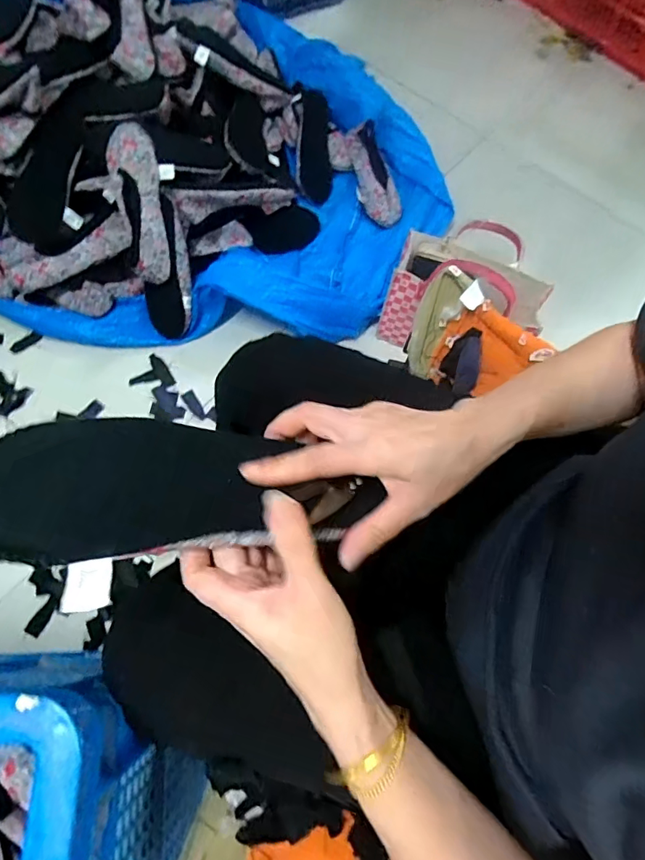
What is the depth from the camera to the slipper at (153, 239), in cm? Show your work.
Opposite edges: (122, 123), (160, 283)
Real span parallel to the image plane: about 28.0 cm
Span in the image = sqrt((160 - 122)^2 + (283 - 123)^2) = 164 px
Focal length: about 490 px
Depth = focal length * real span / span in the image = 490 * 28.0 / 164 = 83.7 cm
